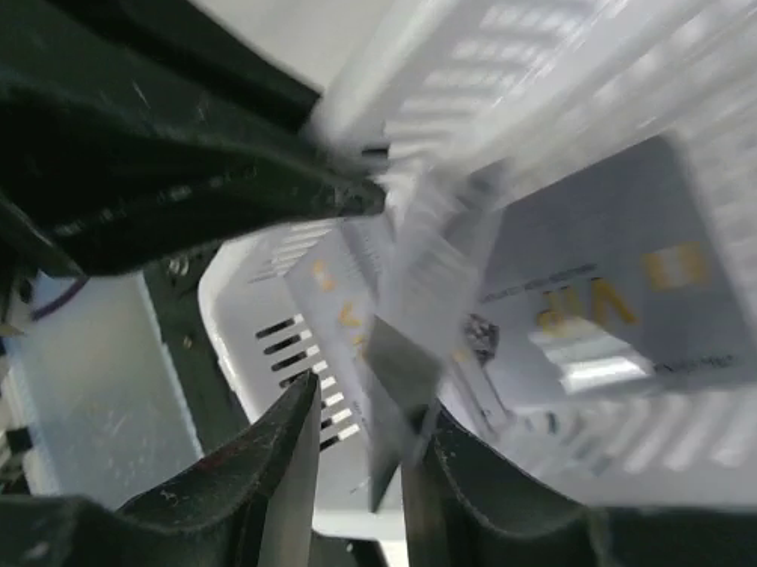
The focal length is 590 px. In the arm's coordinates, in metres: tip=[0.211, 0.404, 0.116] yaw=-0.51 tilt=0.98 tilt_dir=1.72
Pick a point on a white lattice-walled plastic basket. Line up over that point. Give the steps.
White lattice-walled plastic basket: pixel (650, 41)
Where the gripper would land: (536, 331)
Gap right in the picture: about 0.038 m
Gap up in the picture: about 0.094 m
Picture right, in the arm's axes = (cos(yaw), sin(yaw)) = (cos(-0.51), sin(-0.51)) = (0.873, -0.488)
Picture up, in the arm's axes = (-sin(yaw), cos(yaw)) = (0.488, 0.873)
Move = gap right * picture right + gap up * picture up = 0.038 * (0.873, -0.488) + 0.094 * (0.488, 0.873) = (0.079, 0.064) m
Target = tip + move = (0.211, 0.404) + (0.079, 0.064) = (0.290, 0.468) m
Distance to move = sqrt(0.079^2 + 0.064^2) = 0.102 m
Lined up already (within 0.02 m)? 0.102 >= 0.02, so no
